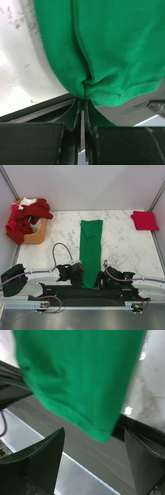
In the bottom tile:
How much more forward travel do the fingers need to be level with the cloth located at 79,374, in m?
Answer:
about 0.032 metres
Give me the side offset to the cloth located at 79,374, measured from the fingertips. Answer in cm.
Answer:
1.4 centimetres left
